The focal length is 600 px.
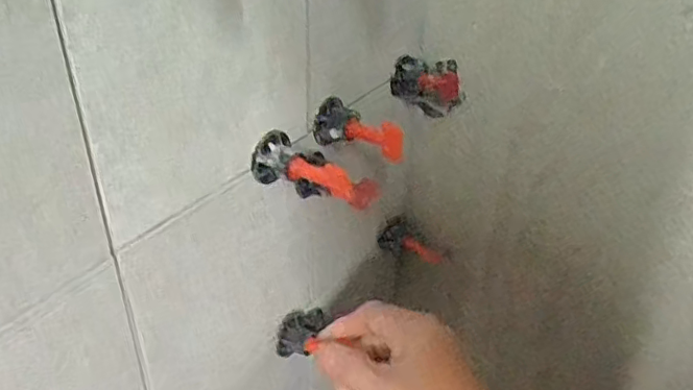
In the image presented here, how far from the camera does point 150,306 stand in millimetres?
310

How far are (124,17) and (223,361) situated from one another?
0.229m

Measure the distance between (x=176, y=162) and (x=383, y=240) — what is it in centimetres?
28.4

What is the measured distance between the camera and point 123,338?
0.989ft

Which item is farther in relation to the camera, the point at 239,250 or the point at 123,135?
the point at 239,250

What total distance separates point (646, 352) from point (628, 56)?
0.266m

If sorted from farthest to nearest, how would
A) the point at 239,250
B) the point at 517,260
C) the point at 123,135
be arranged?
the point at 517,260
the point at 239,250
the point at 123,135

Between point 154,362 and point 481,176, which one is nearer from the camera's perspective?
point 154,362

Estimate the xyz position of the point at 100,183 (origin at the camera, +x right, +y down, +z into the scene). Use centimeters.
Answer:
(-10.7, -0.5, 26.0)

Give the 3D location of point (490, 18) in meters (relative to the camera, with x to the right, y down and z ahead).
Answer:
(0.108, -0.134, 0.452)

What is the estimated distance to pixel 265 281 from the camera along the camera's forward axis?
1.298ft

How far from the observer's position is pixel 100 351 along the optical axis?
0.290 meters

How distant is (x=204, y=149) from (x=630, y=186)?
1.053 feet

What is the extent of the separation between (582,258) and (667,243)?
71mm

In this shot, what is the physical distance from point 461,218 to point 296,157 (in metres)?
0.246

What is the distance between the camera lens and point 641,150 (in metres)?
0.434

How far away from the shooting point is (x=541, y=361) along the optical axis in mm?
585

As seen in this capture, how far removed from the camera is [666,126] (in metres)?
0.417

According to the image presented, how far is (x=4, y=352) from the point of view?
9.53 inches

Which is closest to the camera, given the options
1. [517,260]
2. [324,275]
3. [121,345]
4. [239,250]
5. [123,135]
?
[123,135]

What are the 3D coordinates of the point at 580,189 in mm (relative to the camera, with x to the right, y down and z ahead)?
(186, -5, 474)

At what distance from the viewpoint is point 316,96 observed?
0.380 metres
